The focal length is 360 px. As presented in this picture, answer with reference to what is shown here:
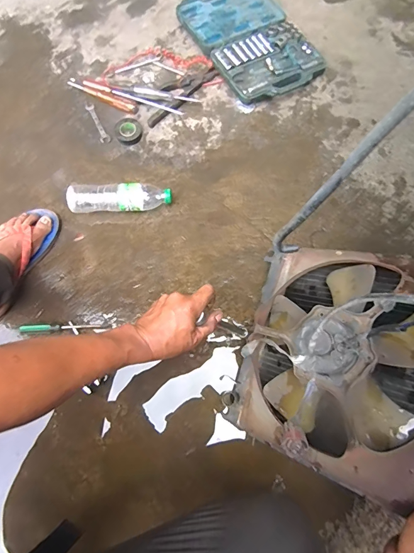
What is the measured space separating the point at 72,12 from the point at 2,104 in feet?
1.10

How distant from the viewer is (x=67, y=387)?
368mm

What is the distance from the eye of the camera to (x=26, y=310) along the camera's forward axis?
744 mm

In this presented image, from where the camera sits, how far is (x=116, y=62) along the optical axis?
0.92 meters

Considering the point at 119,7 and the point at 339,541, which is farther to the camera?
the point at 119,7

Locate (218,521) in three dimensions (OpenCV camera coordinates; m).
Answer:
(0.012, 0.262, 0.391)

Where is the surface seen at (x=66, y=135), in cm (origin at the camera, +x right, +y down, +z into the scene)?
(-33.5, -33.5, 85.5)

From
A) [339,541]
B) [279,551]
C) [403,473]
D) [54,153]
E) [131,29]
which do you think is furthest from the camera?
[131,29]

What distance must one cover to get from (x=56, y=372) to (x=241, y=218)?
53.6 centimetres

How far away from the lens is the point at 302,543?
36.5cm

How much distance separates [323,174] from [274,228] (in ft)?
0.58

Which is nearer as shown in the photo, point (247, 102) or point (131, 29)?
point (247, 102)

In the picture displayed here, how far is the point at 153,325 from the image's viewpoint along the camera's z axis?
0.49 metres

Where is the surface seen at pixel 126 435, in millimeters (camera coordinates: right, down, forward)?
(-150, 294, 672)

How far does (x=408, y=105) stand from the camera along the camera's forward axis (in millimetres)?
274

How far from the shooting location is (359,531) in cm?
62.5

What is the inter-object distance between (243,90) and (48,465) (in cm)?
88.3

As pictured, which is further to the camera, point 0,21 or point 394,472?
point 0,21

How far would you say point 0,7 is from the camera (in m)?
0.97

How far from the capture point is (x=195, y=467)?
0.67 m

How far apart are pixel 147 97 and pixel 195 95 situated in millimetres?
117

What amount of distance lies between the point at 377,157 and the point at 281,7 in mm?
497

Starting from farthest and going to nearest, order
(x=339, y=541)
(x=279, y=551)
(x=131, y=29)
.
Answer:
(x=131, y=29)
(x=339, y=541)
(x=279, y=551)
